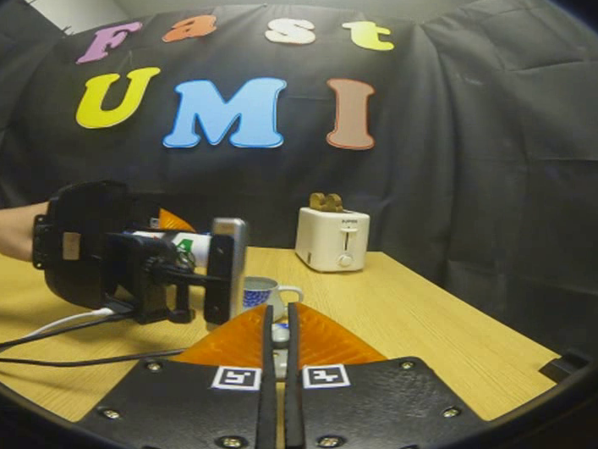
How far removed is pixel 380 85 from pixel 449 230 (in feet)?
1.958

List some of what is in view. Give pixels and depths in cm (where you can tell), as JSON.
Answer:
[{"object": "teapot lid", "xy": [279, 333], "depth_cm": 11.0}, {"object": "white toaster", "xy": [331, 238], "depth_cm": 56.7}, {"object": "bottle", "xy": [183, 245]}, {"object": "wooden table", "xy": [439, 318], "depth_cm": 33.3}]

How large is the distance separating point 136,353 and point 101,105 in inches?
33.79

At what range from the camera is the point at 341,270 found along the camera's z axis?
57.7 centimetres

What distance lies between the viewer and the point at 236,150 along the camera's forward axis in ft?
2.283

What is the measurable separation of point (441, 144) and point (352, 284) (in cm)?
57.0

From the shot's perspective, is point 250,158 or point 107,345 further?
point 250,158

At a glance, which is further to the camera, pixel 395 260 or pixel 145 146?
pixel 395 260

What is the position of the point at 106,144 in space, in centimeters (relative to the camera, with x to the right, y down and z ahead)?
(-59.7, -29.1, 59.3)

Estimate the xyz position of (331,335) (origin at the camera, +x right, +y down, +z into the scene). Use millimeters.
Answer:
(16, 57, 106)

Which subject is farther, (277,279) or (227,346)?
(277,279)

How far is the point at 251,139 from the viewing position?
0.699 metres

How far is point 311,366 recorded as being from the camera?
79 millimetres

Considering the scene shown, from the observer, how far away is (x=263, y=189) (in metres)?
0.734

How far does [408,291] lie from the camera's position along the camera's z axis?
0.465m

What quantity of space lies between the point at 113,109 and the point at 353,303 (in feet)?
2.966

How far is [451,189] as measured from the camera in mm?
648

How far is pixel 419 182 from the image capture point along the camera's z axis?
28.73 inches
